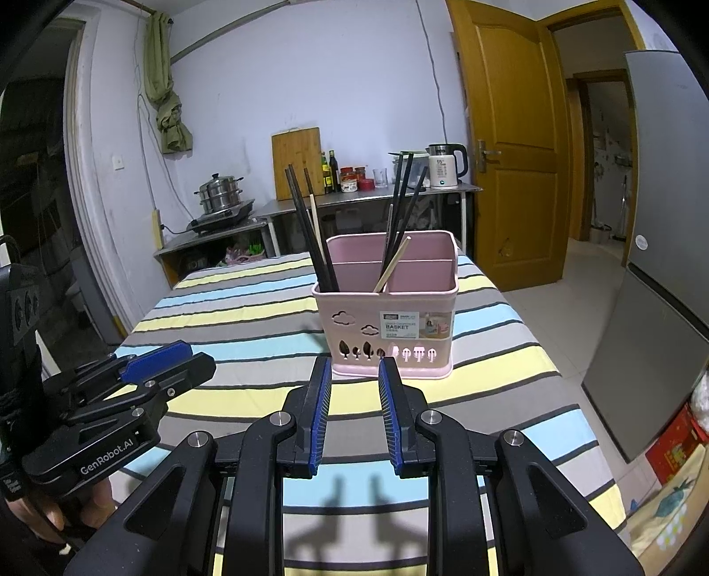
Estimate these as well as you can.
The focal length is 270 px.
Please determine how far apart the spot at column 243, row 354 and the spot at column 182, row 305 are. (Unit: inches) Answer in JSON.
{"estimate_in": 11.8}
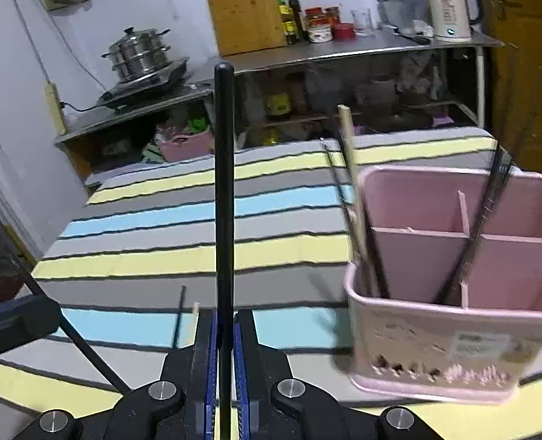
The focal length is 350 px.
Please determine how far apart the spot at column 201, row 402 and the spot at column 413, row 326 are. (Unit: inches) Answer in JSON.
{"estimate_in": 6.1}
